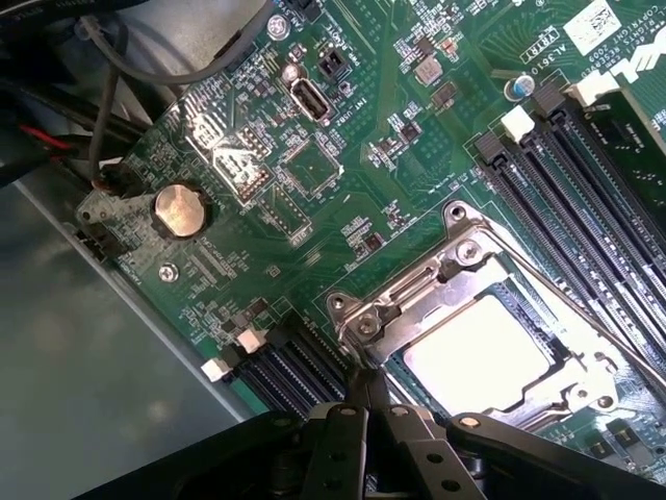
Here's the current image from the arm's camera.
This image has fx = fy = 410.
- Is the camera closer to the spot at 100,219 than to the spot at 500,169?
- No.
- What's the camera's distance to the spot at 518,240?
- 14.6 centimetres.
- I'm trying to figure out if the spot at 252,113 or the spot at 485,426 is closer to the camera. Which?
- The spot at 485,426.
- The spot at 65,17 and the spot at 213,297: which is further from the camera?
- The spot at 213,297.
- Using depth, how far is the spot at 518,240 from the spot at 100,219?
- 16.4 centimetres.
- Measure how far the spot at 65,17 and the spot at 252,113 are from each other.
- 6.0 centimetres.
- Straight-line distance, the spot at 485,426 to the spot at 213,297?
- 11.4 centimetres.
